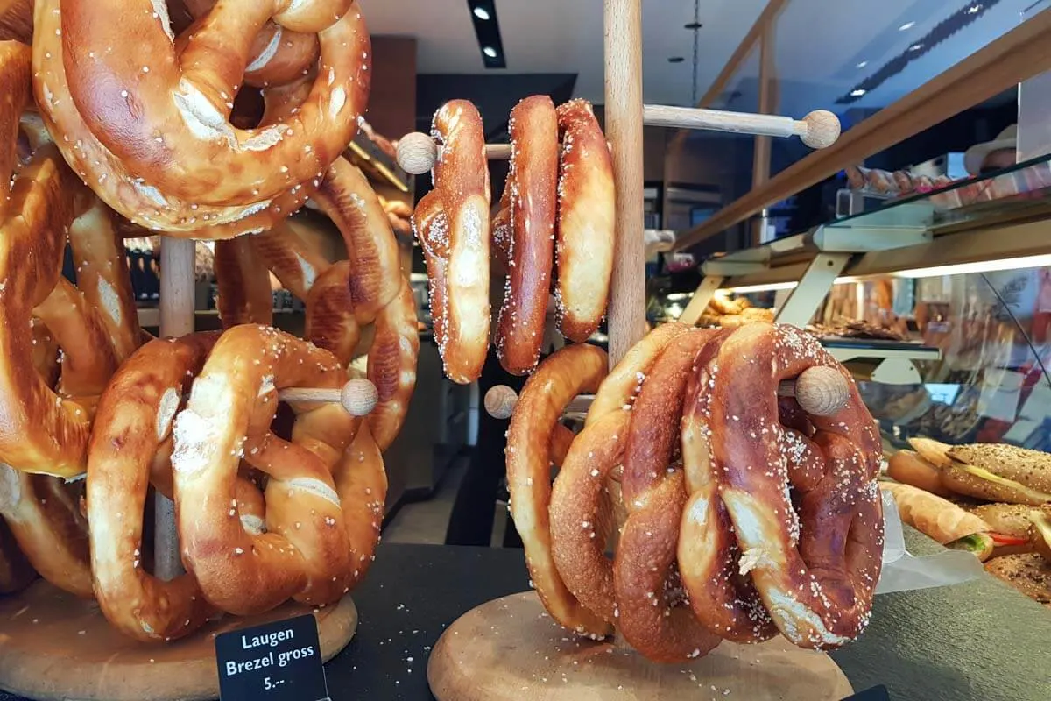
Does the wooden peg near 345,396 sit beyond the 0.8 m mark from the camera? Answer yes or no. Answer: No.
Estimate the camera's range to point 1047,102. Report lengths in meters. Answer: 0.640 m.
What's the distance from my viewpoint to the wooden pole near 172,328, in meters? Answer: 0.559 m.
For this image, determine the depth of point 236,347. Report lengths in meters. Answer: 0.481 m.
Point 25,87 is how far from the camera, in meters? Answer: 0.446 m.
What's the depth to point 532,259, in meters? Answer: 0.449 m.
